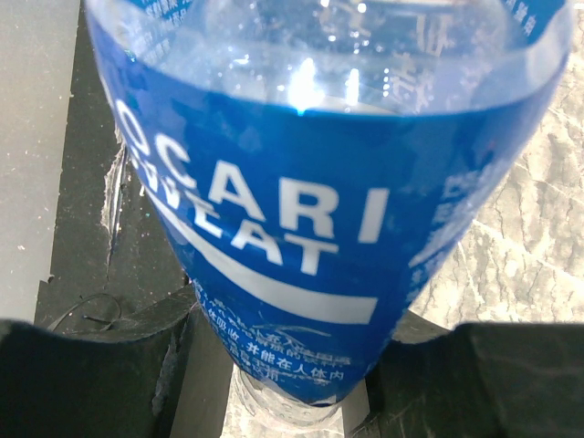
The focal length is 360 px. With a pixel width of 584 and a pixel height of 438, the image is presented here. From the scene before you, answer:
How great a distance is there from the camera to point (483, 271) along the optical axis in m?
0.216

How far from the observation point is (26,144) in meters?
0.280

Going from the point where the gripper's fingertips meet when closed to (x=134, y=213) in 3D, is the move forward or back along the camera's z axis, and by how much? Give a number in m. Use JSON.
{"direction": "forward", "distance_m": 0.114}

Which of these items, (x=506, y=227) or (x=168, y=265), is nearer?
(x=506, y=227)

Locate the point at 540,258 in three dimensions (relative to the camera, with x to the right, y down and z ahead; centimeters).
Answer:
(14.2, 2.4, 20.9)

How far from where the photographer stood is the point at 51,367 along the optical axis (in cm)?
3.2

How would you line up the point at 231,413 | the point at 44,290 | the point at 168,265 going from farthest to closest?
the point at 44,290, the point at 168,265, the point at 231,413

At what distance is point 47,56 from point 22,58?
0.024m

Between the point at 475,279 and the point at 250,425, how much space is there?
0.181m

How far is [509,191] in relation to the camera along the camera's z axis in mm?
211

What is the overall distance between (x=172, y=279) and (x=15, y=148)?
0.555ft

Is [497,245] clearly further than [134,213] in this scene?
No

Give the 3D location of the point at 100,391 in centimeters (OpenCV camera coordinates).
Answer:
(-2.2, 1.9, 3.9)

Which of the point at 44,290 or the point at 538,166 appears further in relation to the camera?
the point at 44,290

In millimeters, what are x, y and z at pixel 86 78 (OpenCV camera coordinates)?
(-158, -104, 264)

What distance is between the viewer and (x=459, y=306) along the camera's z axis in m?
0.220

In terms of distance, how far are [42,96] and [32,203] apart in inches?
3.32

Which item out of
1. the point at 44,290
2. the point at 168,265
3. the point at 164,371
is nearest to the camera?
the point at 164,371

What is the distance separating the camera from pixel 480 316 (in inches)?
8.55

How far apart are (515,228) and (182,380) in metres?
0.214

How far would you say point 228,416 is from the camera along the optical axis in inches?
3.38

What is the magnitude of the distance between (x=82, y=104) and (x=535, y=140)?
30.8 centimetres

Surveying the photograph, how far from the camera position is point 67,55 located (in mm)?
268

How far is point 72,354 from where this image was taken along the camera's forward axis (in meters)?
0.034

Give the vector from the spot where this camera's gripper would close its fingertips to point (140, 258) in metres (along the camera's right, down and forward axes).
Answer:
(-0.111, 0.012, 0.114)

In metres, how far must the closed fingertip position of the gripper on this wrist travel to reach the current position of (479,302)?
0.138

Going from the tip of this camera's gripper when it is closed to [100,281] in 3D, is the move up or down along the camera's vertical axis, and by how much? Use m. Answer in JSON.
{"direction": "down", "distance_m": 0.030}
